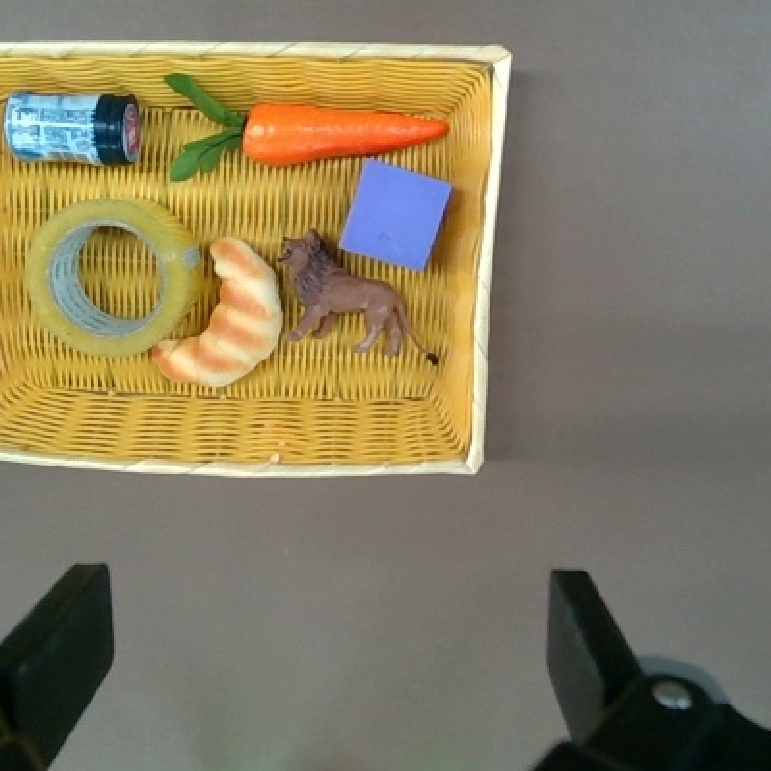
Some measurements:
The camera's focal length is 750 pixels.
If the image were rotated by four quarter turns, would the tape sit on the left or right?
Left.
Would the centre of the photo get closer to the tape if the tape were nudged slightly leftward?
No.
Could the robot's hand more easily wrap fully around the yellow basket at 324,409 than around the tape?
No.
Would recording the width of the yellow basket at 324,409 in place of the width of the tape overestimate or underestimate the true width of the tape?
Overestimate.
